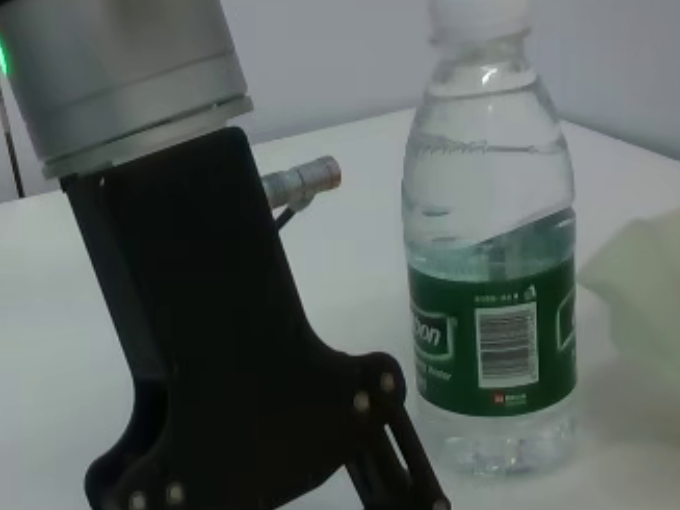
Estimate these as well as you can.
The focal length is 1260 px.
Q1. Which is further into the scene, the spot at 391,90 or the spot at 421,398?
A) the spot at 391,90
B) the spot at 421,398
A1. A) the spot at 391,90

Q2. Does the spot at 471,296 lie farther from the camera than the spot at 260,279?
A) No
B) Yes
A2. B) Yes

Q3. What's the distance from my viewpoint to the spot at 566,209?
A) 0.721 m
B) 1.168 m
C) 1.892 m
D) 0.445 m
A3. D) 0.445 m

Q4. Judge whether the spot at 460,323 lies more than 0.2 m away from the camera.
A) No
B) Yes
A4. B) Yes

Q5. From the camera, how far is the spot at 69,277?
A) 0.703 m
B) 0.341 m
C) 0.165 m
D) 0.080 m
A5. A) 0.703 m

